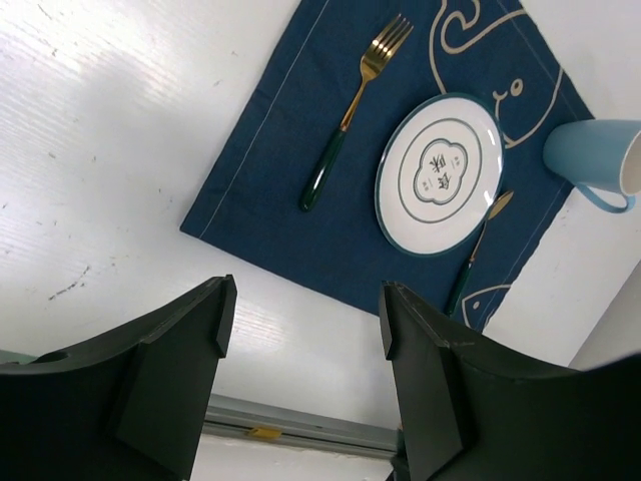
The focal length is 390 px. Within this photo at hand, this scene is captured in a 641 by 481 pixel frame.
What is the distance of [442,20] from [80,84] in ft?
1.05

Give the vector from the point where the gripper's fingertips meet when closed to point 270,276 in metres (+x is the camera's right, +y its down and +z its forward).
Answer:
(-0.043, 0.015, 0.243)

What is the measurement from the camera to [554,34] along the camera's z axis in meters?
0.45

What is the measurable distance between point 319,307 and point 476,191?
23.1 cm

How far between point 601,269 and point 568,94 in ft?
1.16

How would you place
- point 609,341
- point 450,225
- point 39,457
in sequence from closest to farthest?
point 39,457, point 450,225, point 609,341

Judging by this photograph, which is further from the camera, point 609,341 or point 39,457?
point 609,341

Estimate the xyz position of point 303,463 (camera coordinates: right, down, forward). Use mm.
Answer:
(-21, 284, 505)

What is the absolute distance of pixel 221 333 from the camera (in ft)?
0.47

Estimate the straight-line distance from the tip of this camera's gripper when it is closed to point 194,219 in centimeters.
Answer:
21.7

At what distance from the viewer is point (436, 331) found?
93mm

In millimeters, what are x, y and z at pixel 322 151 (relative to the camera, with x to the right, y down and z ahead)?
(1, -86, 369)

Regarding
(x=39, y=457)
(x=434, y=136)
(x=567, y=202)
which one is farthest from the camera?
(x=567, y=202)

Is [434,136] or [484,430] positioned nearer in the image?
[484,430]

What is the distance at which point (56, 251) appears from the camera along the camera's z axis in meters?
0.30

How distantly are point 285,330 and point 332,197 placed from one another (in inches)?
5.94

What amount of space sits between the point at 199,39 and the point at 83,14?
75mm

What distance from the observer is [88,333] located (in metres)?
0.33

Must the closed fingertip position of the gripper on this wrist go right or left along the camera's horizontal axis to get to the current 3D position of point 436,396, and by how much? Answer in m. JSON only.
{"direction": "right", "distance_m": 0.031}

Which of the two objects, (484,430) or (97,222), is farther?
(97,222)

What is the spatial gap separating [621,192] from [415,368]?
1.550 feet

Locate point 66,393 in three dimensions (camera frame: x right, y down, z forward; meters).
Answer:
(-0.038, 0.022, 0.058)

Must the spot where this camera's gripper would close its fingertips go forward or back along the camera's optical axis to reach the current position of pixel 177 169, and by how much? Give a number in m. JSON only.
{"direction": "forward", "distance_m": 0.170}

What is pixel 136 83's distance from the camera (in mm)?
286

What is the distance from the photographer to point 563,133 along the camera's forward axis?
0.48m

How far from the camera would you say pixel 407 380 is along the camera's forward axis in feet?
0.36

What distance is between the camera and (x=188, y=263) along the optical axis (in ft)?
1.15
